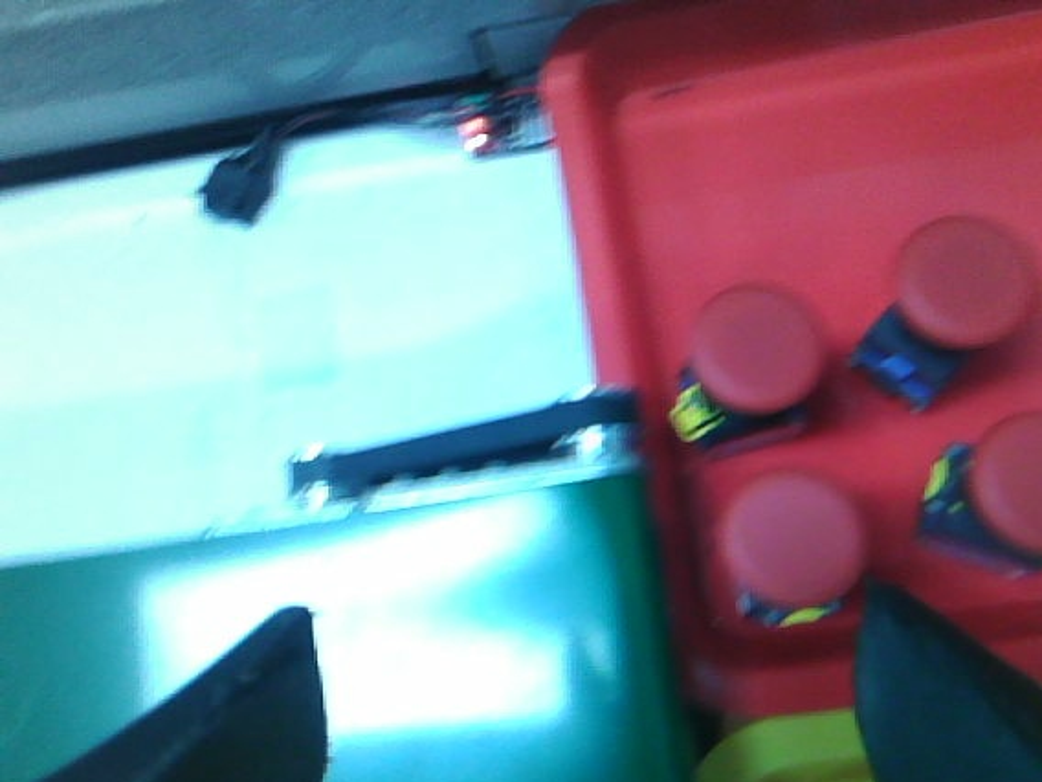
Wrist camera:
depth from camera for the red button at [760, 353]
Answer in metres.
0.249 metres
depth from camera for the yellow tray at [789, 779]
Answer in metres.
0.273 metres
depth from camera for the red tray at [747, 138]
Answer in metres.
0.352 metres
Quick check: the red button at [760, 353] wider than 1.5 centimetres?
Yes
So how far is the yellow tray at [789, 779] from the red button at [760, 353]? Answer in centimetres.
13.0 centimetres
